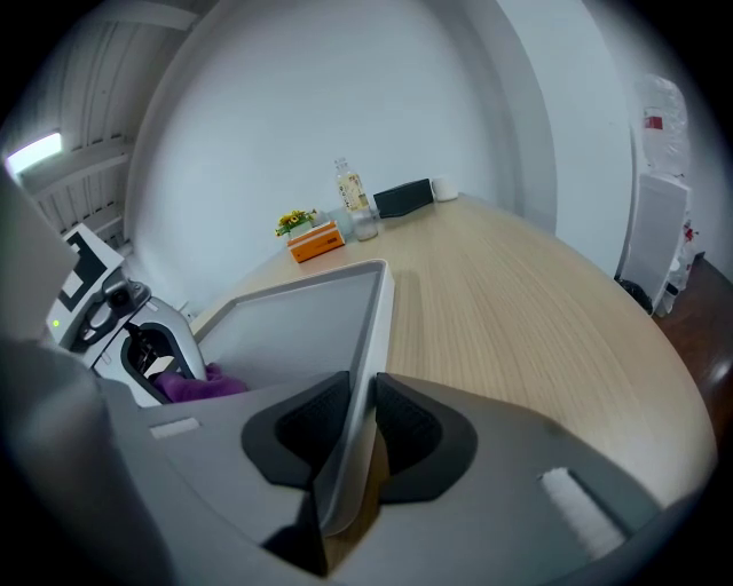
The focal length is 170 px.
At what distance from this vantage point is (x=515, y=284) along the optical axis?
0.146 meters

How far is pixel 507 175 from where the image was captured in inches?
22.40

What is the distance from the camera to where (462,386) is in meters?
0.096

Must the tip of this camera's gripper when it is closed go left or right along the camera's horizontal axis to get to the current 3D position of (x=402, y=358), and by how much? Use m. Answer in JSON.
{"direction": "right", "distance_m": 0.036}

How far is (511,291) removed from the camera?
14.2cm

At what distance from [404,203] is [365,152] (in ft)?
1.172

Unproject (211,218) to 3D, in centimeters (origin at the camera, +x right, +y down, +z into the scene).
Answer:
(-116.6, -54.6, 98.4)

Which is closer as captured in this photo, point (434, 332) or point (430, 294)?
point (434, 332)

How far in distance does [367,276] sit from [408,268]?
2.53 inches

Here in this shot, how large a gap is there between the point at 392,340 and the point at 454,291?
8.7 centimetres

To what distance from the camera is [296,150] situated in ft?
2.289

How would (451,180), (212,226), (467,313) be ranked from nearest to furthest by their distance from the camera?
(467,313) → (451,180) → (212,226)

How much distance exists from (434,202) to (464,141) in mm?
334

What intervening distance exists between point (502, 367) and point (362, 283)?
172 mm

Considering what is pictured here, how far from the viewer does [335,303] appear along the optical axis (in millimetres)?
199

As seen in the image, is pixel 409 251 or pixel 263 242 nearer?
pixel 409 251

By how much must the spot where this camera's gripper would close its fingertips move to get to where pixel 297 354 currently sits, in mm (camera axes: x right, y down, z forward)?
(-59, 8, 47)

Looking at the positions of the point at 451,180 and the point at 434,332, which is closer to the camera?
the point at 434,332

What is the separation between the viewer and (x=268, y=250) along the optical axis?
1.068m

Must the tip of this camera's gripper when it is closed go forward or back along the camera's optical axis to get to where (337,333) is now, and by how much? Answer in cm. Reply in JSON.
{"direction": "forward", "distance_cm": 5.0}

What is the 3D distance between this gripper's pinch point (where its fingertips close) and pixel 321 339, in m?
0.063

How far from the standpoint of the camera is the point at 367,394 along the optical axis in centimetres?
10.3

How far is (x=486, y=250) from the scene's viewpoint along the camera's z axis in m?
0.218

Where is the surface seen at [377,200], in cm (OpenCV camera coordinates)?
(4.2, -34.3, 61.7)

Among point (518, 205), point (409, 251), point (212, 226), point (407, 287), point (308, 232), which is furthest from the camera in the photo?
point (212, 226)

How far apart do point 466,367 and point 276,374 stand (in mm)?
161

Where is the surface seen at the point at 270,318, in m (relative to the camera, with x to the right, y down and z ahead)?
(-0.134, 0.040, 0.224)
